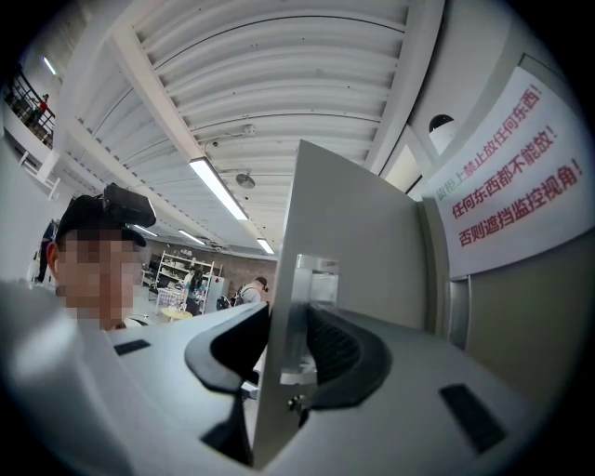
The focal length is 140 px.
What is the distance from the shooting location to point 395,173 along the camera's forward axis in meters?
1.01

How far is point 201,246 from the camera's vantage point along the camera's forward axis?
514.6 cm

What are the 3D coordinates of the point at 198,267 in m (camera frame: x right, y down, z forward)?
(-3.563, 1.144, 4.720)

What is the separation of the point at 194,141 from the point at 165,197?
2.13m

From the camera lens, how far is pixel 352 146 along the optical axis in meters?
1.17

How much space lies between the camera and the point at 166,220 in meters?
3.57

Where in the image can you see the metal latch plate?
[301,287]

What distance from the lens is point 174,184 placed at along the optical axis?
2011mm

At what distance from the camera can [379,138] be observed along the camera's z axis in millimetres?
928

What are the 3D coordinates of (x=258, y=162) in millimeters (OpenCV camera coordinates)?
(-392, -868, 1505)

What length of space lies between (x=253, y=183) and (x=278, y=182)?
596 millimetres

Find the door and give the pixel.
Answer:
(343,243)

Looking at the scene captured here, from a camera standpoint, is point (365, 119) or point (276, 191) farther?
point (276, 191)

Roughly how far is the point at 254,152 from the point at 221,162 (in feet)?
1.60

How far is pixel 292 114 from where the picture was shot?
96.7 cm

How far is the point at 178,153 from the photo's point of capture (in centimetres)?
138.3

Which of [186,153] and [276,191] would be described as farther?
[276,191]

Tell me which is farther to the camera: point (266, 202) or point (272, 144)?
point (266, 202)

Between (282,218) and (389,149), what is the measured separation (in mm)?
2136
